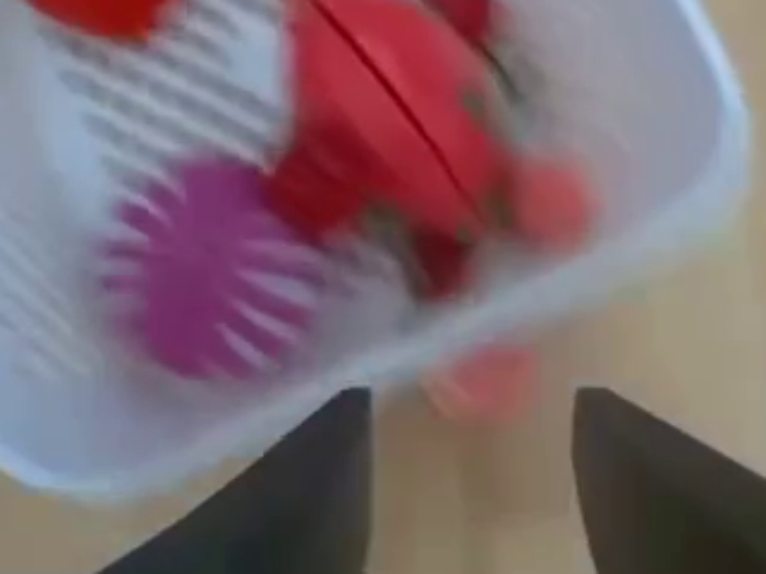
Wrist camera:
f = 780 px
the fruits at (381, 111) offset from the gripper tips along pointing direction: 8.2 centimetres
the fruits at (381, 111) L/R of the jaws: left
